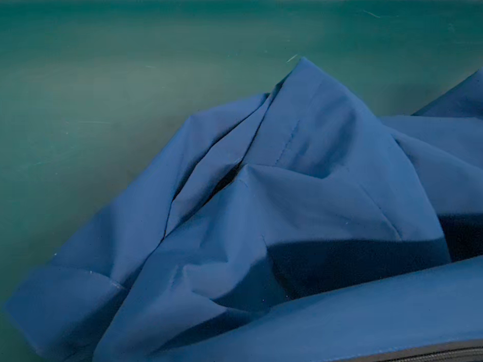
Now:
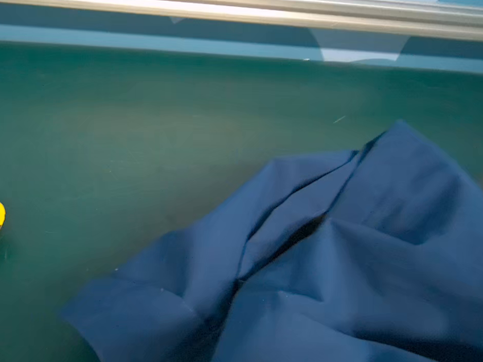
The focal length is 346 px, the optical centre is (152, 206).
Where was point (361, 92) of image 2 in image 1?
[313, 27]
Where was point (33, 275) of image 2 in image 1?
[1, 243]
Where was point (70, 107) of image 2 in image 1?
[20, 69]
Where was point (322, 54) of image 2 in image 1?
out of view
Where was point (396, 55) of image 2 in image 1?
out of view
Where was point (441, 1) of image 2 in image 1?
out of view
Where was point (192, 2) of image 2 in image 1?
out of view
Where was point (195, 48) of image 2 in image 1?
out of view
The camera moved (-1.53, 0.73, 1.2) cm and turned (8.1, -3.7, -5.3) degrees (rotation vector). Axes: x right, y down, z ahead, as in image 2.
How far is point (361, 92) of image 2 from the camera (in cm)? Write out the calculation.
Same point in image 1: (313, 27)
Lens distortion: small, but non-square pixels can throw off triangulation
Estimated depth ~ 47.2 cm
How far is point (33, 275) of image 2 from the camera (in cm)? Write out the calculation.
Same point in image 1: (1, 243)
Lens distortion: small, but non-square pixels can throw off triangulation
Estimated depth ~ 26.6 cm
